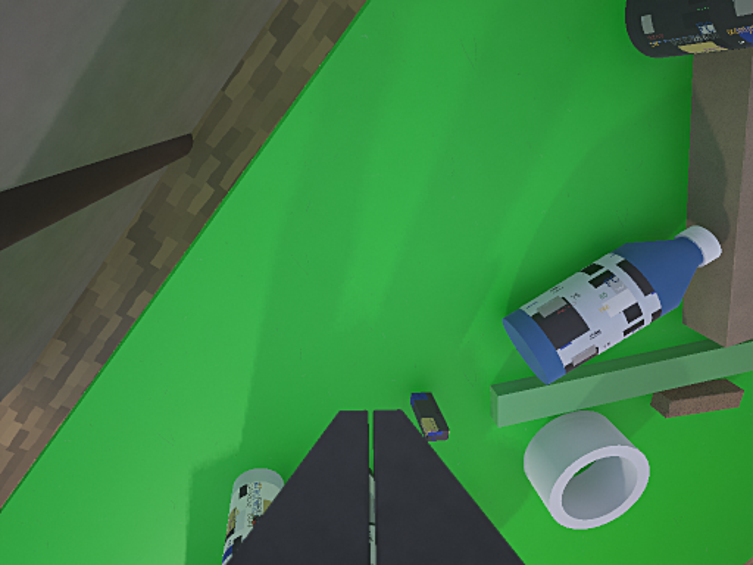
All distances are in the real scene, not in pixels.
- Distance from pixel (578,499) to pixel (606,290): 242mm
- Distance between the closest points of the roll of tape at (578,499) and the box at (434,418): 122mm
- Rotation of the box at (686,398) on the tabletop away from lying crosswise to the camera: 1°
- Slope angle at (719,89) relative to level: 90°
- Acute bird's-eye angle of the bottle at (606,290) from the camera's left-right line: 31°
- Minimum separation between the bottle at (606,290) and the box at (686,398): 121mm
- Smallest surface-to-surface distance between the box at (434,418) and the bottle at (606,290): 82mm
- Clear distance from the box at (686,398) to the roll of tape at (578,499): 42mm
